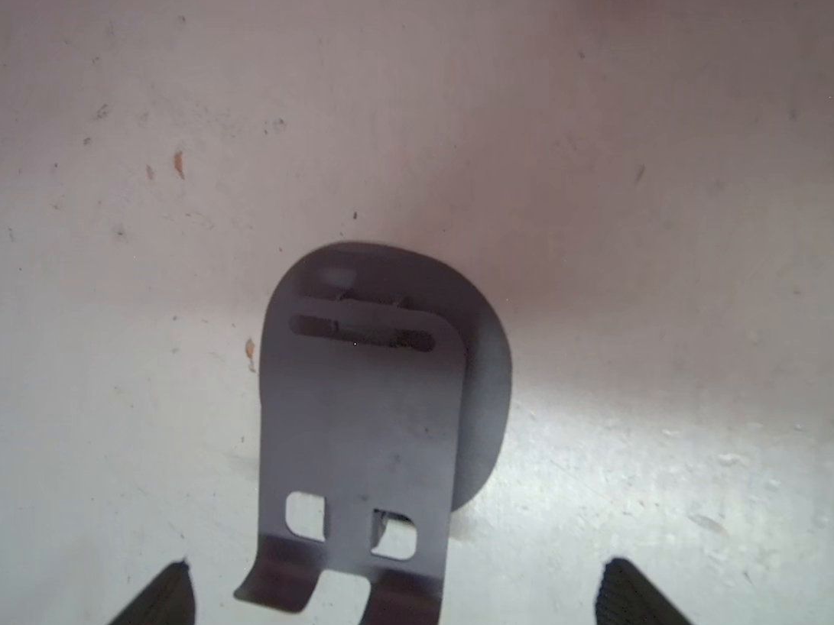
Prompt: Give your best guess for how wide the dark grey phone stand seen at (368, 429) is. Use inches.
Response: 2.9 inches

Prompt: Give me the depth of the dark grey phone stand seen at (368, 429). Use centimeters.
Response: 14.8 centimeters

